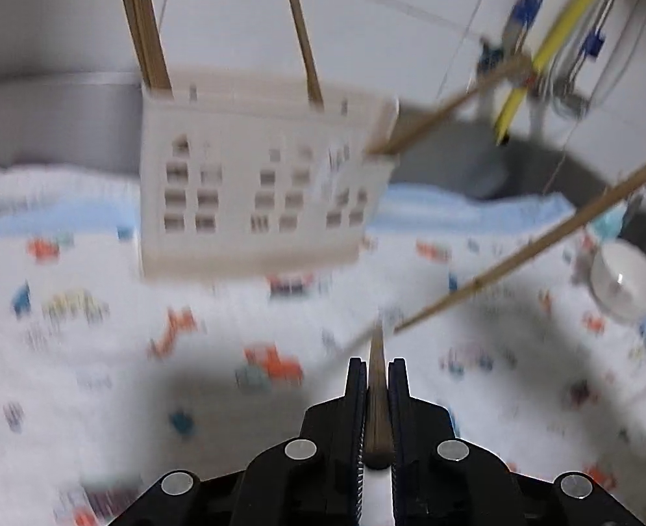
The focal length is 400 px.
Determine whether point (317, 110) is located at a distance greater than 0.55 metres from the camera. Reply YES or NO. NO.
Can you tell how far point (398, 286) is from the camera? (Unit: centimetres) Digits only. 36
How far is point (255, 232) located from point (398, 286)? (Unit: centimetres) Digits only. 14
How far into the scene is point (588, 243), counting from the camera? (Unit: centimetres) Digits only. 48
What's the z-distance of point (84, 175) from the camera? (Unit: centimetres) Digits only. 31
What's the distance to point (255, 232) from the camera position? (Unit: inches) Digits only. 11
